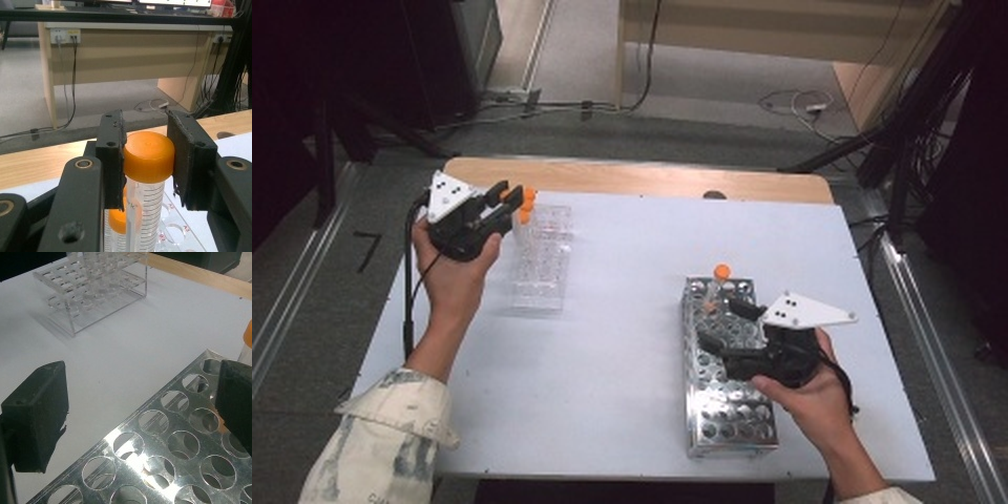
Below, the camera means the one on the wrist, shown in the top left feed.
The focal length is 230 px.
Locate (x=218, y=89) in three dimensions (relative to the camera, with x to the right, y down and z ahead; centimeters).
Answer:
(61.1, -23.8, 150.9)

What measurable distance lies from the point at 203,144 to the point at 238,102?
1.692 m

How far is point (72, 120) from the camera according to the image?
1.732 meters

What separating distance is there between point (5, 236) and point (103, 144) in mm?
40

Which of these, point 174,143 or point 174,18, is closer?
point 174,143

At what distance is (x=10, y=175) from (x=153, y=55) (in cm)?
141.2

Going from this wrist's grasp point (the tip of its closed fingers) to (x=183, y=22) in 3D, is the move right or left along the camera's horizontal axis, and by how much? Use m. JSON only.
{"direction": "right", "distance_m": 0.319}

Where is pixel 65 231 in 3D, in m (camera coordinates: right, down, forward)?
(-0.013, 0.023, 0.048)

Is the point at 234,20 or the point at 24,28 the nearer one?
the point at 234,20

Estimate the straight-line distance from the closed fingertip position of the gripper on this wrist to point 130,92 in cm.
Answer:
217.4

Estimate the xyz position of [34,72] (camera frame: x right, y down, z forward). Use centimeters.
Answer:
(-103.9, -60.0, 255.3)

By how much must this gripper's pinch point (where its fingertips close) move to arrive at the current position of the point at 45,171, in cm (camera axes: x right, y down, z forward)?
(-13.4, 7.0, 24.4)

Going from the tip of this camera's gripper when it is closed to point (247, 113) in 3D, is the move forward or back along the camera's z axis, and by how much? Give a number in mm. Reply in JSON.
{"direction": "forward", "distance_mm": 478}

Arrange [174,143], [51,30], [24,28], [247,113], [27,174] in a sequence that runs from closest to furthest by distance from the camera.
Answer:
[174,143]
[27,174]
[247,113]
[51,30]
[24,28]

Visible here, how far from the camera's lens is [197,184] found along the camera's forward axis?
7.9 centimetres

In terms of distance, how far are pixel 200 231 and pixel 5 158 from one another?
12.41 inches

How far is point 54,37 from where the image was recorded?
4.236 feet

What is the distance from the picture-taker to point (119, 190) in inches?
3.21

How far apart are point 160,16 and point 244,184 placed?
1.346 meters

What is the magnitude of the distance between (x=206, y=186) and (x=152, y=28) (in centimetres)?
154.3

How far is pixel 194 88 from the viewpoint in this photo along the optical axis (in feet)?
6.051

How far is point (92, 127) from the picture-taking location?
1.674 meters

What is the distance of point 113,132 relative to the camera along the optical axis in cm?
8.7

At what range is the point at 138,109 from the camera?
1964mm

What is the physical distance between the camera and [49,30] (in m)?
1.265

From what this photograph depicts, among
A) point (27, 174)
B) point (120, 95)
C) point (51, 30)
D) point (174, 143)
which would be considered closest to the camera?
point (174, 143)

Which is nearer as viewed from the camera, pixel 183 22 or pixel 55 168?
pixel 55 168
